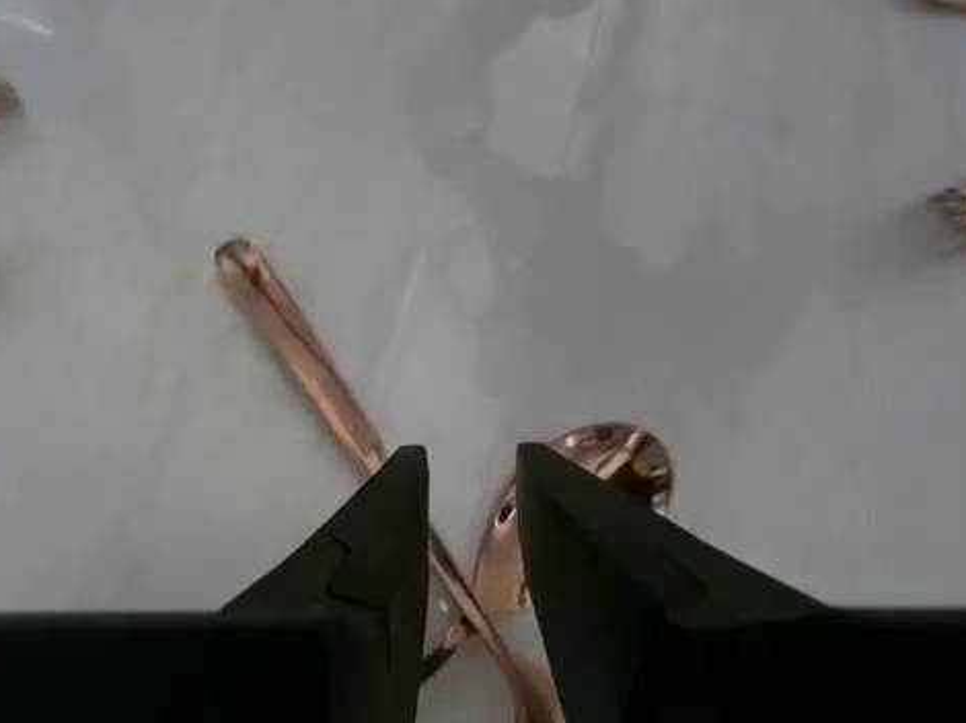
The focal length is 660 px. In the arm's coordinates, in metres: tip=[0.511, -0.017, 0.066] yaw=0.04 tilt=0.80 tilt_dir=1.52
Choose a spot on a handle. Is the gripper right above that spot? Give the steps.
Handle: pixel (299, 344)
Going straight down, the gripper lands at: (422, 531)
Offset right in the picture ≈ -0.034 m
Offset up in the picture ≈ 0.049 m
Picture right, in the arm's axes = (cos(yaw), sin(yaw)) = (cos(0.04), sin(0.04)) = (0.999, 0.040)
Picture up, in the arm's axes = (-sin(yaw), cos(yaw)) = (-0.040, 0.999)
Move = offset right × picture right + offset up × picture up = -0.034 × (0.999, 0.040) + 0.049 × (-0.040, 0.999) = (-0.036, 0.048) m
Goal = tip + move = (0.511, -0.017) + (-0.036, 0.048) = (0.475, 0.031) m
Distance to move = √((-0.036)² + 0.048²) = 0.060 m
Lined up (within 0.02 m)? 0.060 ≥ 0.02, so no
